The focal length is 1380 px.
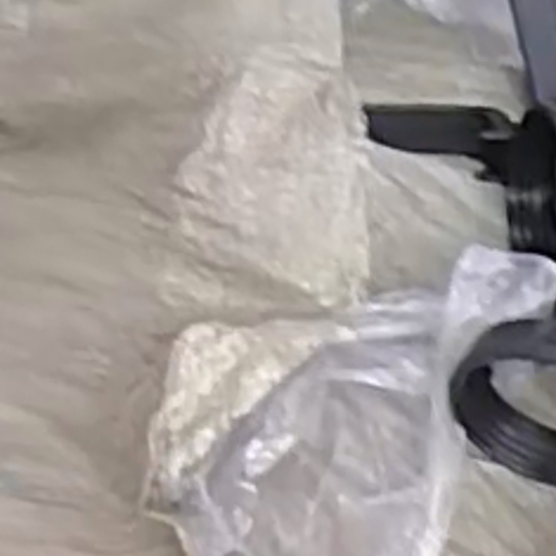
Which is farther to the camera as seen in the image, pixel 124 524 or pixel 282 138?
pixel 282 138

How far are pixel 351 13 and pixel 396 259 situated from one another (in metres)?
0.130

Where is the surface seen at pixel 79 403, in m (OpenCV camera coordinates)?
(-0.074, 0.047, 0.518)

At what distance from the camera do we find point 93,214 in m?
0.547

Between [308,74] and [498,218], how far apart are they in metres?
0.097

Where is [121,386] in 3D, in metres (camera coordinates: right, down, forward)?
(-0.058, 0.040, 0.516)

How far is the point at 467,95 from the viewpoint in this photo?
61.4 centimetres

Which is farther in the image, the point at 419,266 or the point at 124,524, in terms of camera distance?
the point at 419,266

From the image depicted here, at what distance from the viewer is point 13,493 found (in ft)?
1.595

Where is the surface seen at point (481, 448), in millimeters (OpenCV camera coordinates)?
(73, 61, 498)

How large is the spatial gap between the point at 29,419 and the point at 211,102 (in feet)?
0.461

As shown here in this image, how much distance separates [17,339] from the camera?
0.531m

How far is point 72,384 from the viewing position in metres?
0.520

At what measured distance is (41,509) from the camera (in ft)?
1.576

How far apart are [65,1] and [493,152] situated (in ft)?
0.619

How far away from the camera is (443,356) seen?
513 mm

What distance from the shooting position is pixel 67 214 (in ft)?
1.804

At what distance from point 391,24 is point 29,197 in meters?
0.202

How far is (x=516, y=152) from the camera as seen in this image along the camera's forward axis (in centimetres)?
56.4

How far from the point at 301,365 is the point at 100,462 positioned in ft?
0.266
